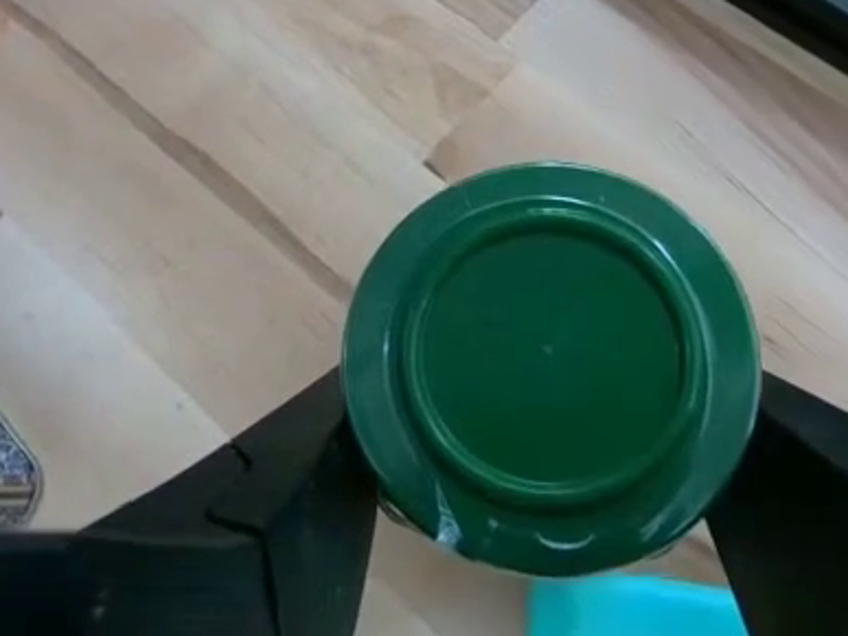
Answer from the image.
Tell me how wide the green-lidded jar is.
Answer:
4.4 cm
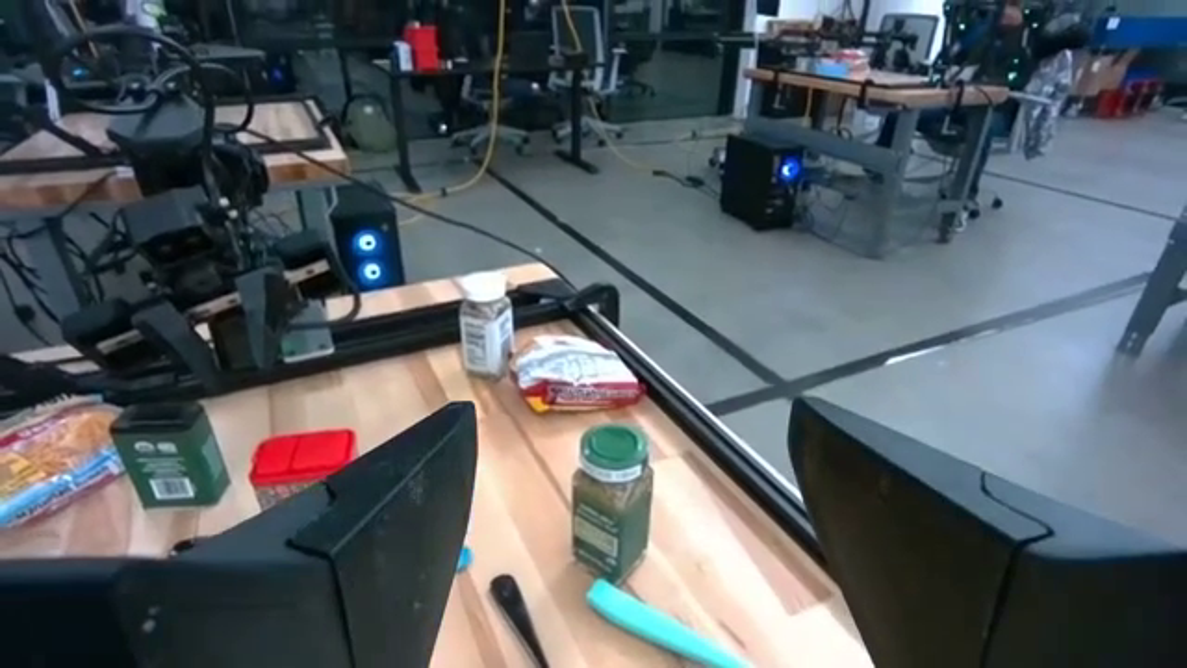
Tell me how wide the green-lidded spice jar at (616,475) is.
Answer:
5.1 cm
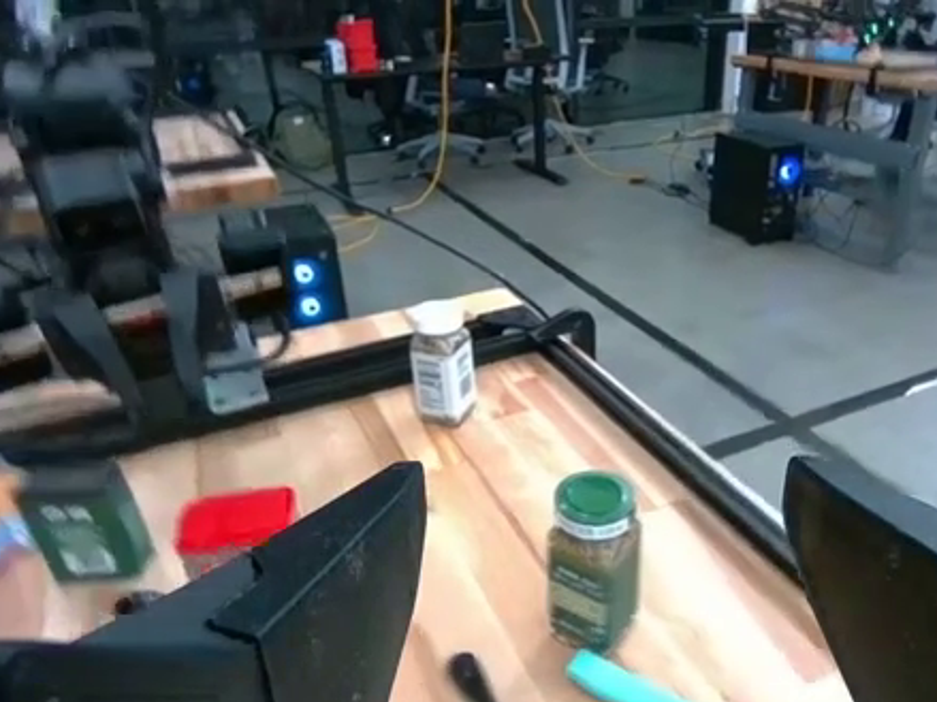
Tell me how wide the white-lidded jar at (442,344) is.
Answer:
5.2 cm
